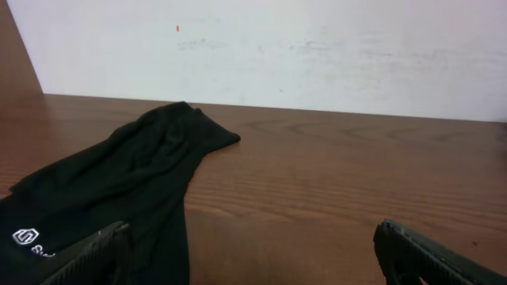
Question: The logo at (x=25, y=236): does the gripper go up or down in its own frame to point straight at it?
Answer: Down.

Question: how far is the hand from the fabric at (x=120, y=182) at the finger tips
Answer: Approx. 28.9 centimeters.

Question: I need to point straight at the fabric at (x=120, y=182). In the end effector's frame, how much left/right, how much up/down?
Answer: 17.2 centimeters left; 11.7 centimeters down.

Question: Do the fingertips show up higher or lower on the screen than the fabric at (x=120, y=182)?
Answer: Lower.

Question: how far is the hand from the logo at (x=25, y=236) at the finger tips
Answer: Approx. 26.6 centimeters.

